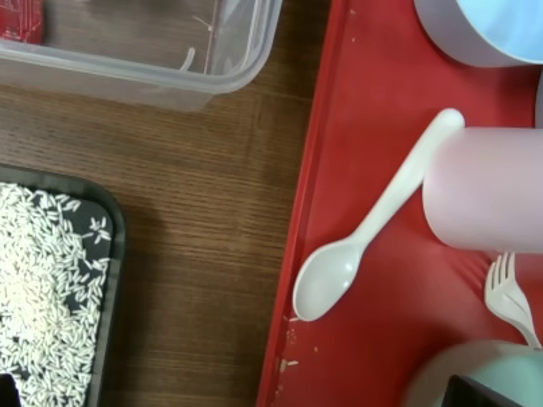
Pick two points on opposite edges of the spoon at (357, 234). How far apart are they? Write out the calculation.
Actual span ≈ 15.9 cm
Endpoints: (295, 313), (457, 111)
Span in the image = sqrt((457 - 295)^2 + (313 - 111)^2) = 259 px
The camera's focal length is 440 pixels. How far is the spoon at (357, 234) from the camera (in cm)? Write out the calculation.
Distance = focal length * actual span / span in the image = 440 * 15.9 / 259 = 27.0 cm
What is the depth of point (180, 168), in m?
0.250
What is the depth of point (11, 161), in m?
0.234
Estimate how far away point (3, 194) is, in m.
0.230
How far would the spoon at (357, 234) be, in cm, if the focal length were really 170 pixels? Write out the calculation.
Distance = focal length * actual span / span in the image = 170 * 15.9 / 259 = 10.4 cm
